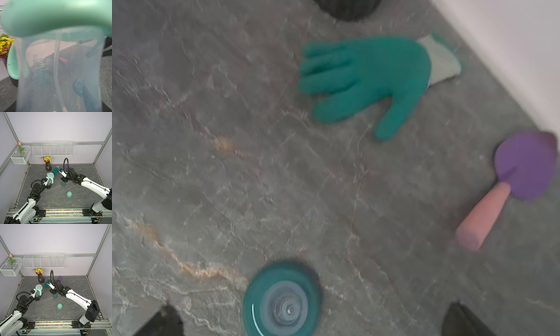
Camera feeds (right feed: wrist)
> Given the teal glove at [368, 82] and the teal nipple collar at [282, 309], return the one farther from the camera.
The teal glove.
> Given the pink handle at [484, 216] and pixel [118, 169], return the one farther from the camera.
The pink handle at [484, 216].
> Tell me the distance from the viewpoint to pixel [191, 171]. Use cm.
31.4 cm.
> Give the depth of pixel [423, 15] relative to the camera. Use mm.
476 mm.
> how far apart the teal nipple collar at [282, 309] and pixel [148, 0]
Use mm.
334 mm.
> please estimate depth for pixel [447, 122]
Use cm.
43.1 cm.
